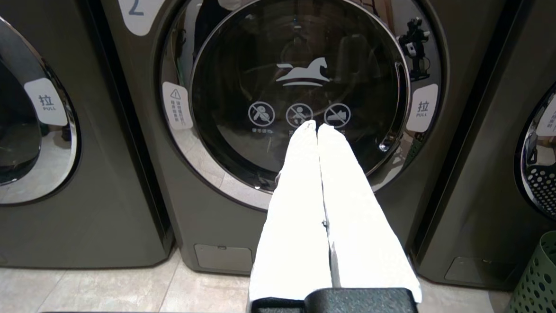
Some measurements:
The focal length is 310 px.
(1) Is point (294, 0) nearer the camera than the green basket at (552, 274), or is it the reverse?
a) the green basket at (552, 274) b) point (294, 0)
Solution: b)
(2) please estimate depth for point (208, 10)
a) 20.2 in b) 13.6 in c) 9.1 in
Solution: a)
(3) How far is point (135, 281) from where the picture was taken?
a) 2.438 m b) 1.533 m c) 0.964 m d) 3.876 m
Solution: c)
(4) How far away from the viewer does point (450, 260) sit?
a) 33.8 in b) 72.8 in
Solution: a)
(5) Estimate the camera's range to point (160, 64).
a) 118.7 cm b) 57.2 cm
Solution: b)
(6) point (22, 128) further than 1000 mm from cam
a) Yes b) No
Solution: b)
